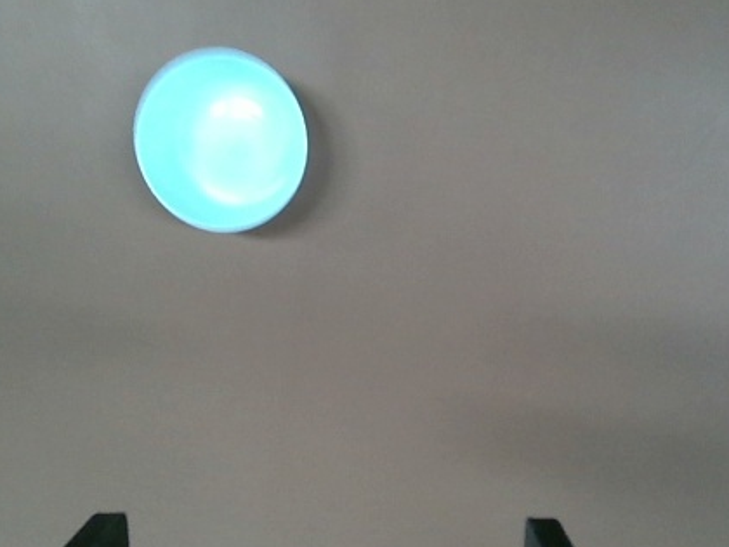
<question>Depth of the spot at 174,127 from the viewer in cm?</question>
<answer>48.3cm.</answer>
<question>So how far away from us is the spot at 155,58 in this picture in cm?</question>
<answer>49.7cm.</answer>
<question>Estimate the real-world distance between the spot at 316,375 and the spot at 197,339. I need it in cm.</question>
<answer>9.8cm.</answer>
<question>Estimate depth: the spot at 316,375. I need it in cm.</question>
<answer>52.7cm.</answer>
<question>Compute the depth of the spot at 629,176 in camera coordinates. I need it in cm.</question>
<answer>48.4cm.</answer>
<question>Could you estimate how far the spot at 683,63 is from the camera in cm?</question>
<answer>46.9cm.</answer>
